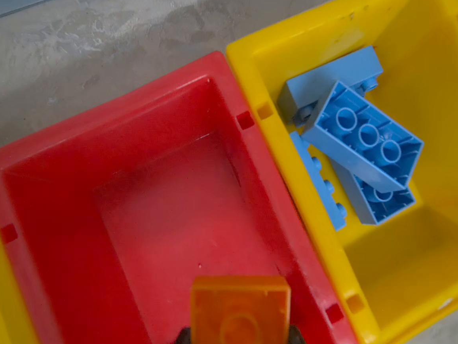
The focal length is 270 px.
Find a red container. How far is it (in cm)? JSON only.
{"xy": [139, 198], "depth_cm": 19.0}
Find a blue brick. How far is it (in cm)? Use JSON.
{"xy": [350, 130], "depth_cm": 15.2}
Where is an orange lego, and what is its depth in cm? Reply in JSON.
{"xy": [240, 307], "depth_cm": 8.4}
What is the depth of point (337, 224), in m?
0.161
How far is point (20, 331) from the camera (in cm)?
11.0
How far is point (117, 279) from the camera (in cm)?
17.1
